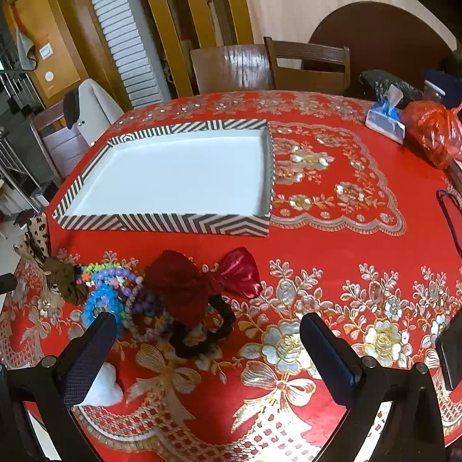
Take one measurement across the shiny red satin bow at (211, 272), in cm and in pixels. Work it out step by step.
Physical size ≈ 9.7 cm
Opposite edges: (159, 298), (251, 254)
Apparent size = √((251 − 159)² + (298 − 254)²) = 102 px
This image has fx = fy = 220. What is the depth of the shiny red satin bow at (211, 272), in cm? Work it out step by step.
Distance from the camera = focal length × physical size / apparent size = 220 × 9.7 / 102 = 20.9 cm
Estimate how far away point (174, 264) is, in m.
0.21
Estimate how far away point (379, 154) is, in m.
0.28
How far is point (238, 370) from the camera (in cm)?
17.1
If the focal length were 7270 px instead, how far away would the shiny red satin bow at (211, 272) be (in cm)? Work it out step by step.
Distance from the camera = focal length × physical size / apparent size = 7270 × 9.7 / 102 = 691.4 cm
